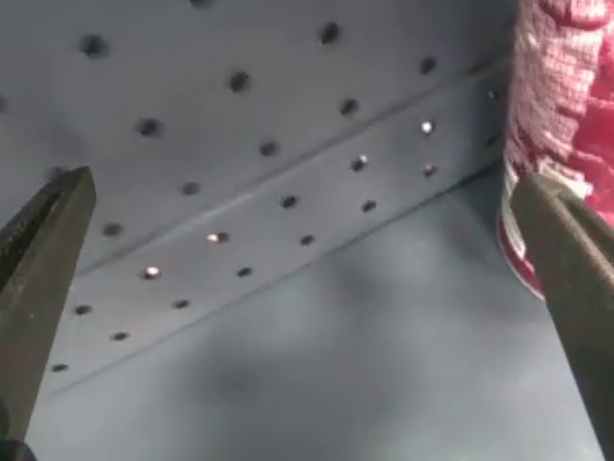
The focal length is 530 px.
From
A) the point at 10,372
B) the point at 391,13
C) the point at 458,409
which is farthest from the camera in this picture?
the point at 458,409

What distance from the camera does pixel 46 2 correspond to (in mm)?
93

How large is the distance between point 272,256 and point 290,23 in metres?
0.085

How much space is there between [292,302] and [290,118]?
0.077m

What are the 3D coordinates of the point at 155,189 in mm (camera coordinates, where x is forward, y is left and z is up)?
(138, 40, 11)

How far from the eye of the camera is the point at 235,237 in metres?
0.167

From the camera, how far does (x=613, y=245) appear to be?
9.9 cm

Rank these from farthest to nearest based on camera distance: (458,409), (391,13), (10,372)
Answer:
(458,409) > (391,13) > (10,372)

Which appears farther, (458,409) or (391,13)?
(458,409)

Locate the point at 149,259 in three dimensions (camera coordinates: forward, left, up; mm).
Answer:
(157, 48, -9)

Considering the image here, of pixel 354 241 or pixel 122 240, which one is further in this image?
pixel 354 241

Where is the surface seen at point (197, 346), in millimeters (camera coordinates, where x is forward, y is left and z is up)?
(192, 40, -42)

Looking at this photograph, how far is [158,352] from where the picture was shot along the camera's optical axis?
0.629 feet

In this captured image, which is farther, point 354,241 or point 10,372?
point 354,241

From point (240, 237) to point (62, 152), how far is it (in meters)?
0.065

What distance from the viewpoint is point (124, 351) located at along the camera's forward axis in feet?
0.614

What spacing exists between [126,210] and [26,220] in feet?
0.139

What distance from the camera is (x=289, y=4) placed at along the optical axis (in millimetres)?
116

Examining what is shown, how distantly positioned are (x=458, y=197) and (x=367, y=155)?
5.4cm

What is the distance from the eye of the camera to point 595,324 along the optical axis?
3.79 inches

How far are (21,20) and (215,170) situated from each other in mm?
61

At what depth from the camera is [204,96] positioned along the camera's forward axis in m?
0.124

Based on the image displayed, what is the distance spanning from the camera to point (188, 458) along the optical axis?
0.179 metres
